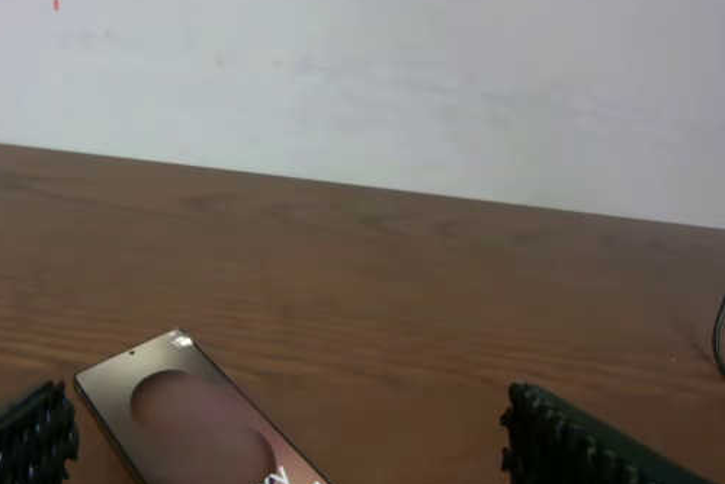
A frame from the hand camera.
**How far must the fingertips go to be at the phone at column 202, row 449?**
About 196 mm from the phone at column 202, row 449.

